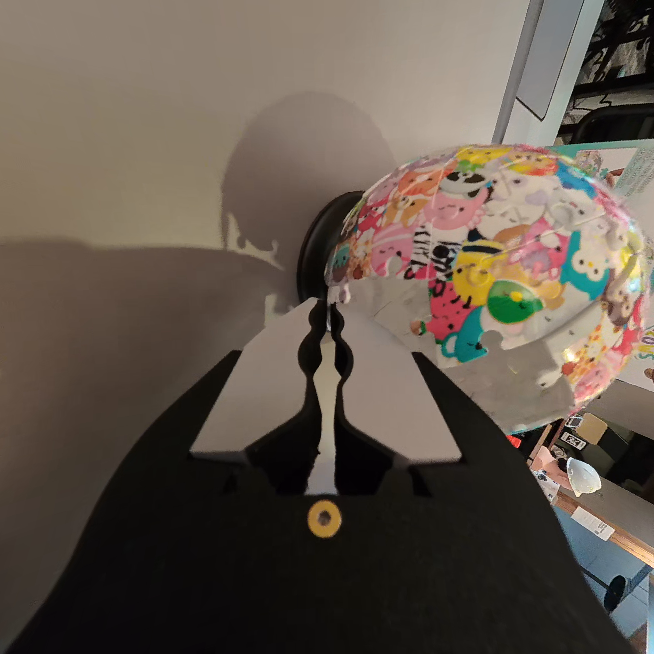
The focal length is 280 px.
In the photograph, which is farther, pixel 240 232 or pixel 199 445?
pixel 240 232

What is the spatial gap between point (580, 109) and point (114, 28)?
292.8 cm

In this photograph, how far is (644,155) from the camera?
0.212 meters

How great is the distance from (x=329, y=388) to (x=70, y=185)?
0.179 meters

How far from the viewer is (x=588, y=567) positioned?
12.591 ft

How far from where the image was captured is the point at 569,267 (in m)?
0.073

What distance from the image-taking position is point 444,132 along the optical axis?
198mm

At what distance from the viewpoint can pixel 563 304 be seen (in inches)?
2.88

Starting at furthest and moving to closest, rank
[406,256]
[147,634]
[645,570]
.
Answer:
1. [645,570]
2. [406,256]
3. [147,634]

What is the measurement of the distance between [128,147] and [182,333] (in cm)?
7.1

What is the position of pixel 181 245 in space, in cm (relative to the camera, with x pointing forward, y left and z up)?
(11.3, 5.9, 3.3)

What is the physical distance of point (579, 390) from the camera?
3.17 inches

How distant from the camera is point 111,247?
9.8cm

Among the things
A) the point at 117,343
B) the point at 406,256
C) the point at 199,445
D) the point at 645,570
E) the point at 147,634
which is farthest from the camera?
the point at 645,570

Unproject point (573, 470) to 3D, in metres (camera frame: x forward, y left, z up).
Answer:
(2.067, -1.847, -1.078)

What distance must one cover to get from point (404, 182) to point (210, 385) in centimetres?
9.2

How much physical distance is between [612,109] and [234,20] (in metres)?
1.731

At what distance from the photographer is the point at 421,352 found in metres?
0.092

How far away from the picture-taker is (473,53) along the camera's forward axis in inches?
7.40

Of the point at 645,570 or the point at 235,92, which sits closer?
the point at 235,92

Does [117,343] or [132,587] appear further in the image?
[117,343]

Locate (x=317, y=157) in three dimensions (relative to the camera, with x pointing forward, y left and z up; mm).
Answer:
(139, 5, 85)

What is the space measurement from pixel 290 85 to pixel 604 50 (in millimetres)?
3002
